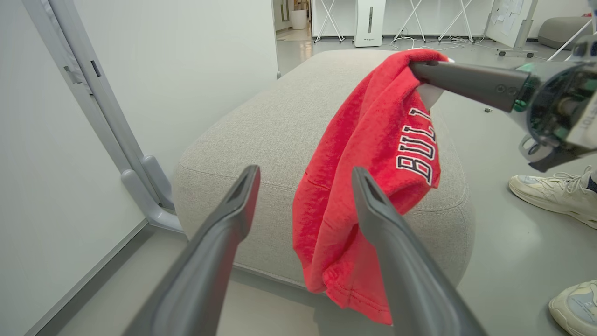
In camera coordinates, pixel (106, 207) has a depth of 549 mm.
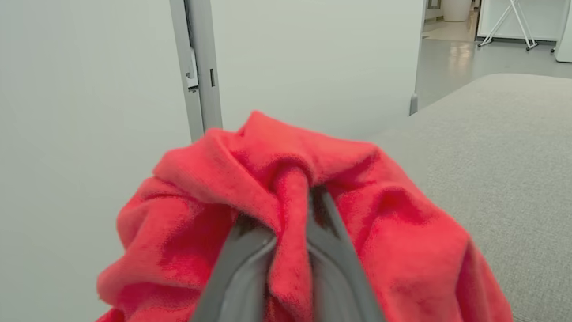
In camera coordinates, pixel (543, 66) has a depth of 3008 mm.
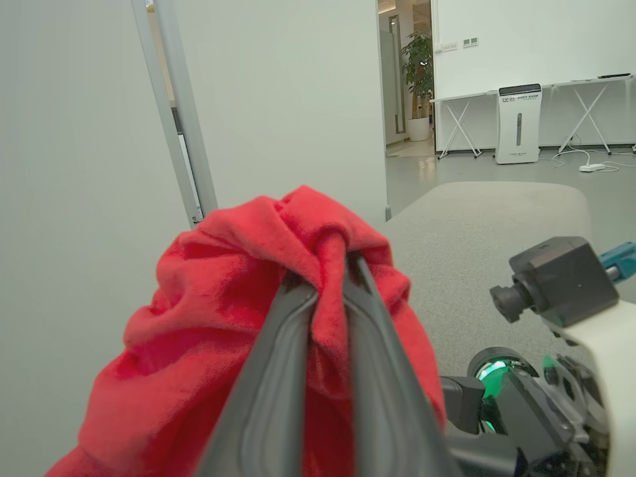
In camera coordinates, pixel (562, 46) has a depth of 2876 mm.
